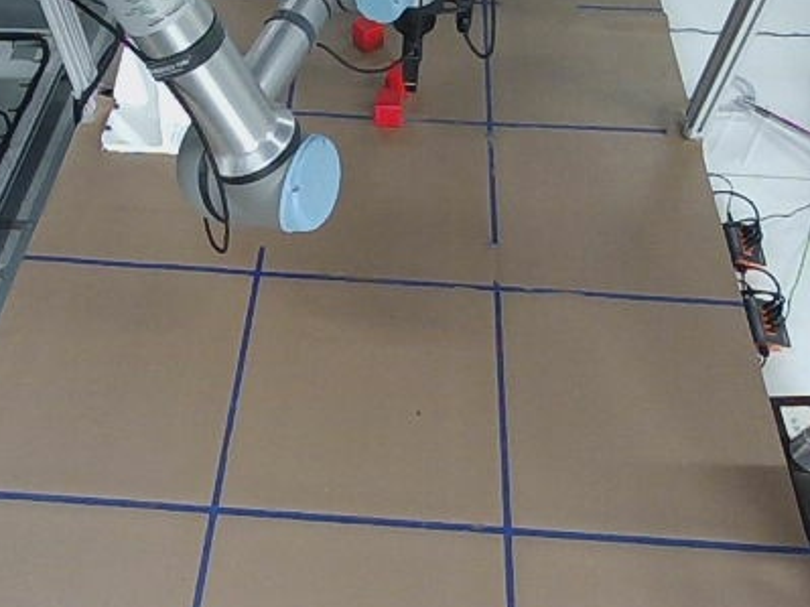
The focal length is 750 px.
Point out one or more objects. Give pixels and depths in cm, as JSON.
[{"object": "black power strip orange", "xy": [744, 238], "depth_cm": 138.5}]
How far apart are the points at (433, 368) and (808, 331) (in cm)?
69.6
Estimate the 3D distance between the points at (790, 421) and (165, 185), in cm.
110.2
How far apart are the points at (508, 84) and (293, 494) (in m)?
0.956
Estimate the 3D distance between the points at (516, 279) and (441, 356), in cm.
20.5
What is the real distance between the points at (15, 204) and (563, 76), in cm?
176.9
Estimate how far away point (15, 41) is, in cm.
281.2
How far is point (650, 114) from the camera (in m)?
1.483
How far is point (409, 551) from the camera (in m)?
0.991
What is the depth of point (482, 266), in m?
1.266
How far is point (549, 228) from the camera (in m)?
1.313
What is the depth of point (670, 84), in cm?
153.5
